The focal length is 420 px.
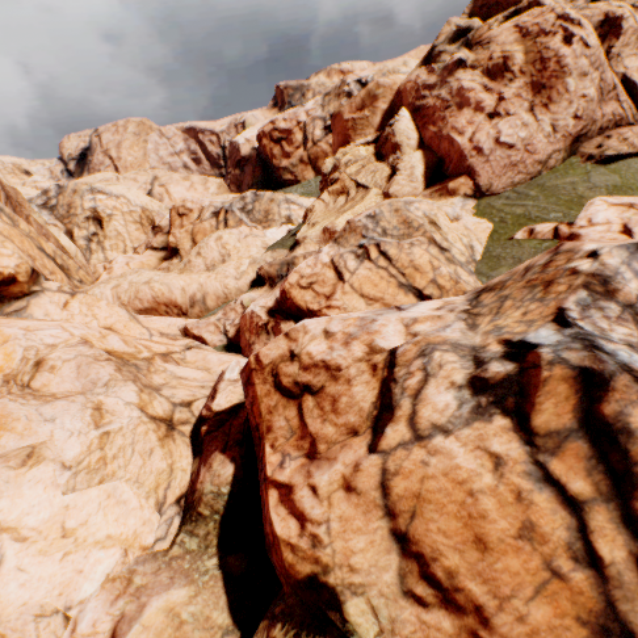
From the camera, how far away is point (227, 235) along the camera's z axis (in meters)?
21.5

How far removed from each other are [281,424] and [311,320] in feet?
6.97

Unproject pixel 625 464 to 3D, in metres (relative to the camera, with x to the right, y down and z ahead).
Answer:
(3.42, 1.65, 4.94)

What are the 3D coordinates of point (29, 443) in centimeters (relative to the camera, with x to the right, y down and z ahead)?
(-663, 283, 880)

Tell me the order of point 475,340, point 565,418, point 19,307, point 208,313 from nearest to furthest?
point 565,418 < point 475,340 < point 19,307 < point 208,313

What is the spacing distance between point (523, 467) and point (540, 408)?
0.78m

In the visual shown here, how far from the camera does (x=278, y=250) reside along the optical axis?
1910 centimetres

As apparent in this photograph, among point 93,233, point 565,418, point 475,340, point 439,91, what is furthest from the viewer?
point 93,233

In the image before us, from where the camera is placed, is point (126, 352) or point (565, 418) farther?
point (126, 352)

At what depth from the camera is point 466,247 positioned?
14.8 meters

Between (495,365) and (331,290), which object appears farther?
(331,290)

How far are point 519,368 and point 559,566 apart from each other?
2.38 metres

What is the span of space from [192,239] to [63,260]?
1919cm

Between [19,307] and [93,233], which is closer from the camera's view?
[19,307]

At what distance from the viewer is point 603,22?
1807 cm

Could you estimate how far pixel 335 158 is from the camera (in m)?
21.4

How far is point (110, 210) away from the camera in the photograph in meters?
48.8

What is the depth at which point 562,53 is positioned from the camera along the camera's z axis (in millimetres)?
16365

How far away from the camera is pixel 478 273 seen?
14321mm

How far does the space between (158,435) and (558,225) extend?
1360cm

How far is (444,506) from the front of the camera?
5.56m

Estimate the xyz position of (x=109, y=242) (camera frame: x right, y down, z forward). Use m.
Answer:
(-24.82, -8.96, 48.39)

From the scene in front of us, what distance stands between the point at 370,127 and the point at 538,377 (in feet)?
64.6
